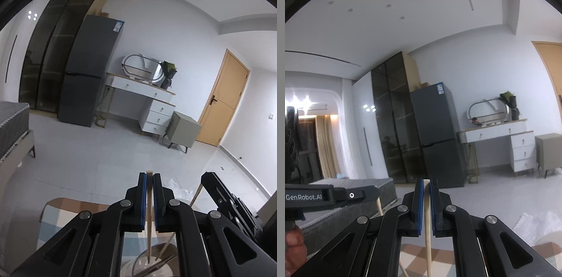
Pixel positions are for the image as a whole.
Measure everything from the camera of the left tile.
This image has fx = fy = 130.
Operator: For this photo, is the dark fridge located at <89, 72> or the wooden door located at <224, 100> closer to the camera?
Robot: the dark fridge
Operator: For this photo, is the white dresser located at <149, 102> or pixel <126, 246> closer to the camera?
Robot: pixel <126, 246>
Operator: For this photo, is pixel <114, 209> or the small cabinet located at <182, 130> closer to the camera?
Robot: pixel <114, 209>
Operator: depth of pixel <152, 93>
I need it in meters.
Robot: 1.60 m
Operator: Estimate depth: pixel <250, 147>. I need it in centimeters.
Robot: 198 cm
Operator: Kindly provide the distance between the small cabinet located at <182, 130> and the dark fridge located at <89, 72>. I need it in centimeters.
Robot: 138 cm
